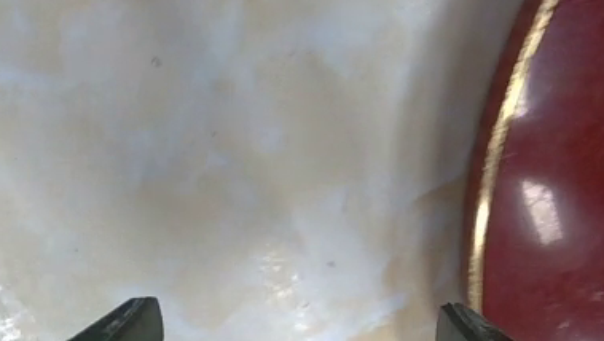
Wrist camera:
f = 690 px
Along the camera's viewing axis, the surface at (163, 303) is 188 millimeters out.
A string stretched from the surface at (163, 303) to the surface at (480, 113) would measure 102 millimeters.
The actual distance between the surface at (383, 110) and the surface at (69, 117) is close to 80 millimeters.
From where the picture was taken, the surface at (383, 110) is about 186 millimeters away.
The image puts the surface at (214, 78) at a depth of 175 millimeters.
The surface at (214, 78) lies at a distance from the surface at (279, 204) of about 38 millimeters.
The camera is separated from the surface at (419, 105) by 187 millimeters.
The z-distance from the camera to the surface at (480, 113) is 192 millimeters.
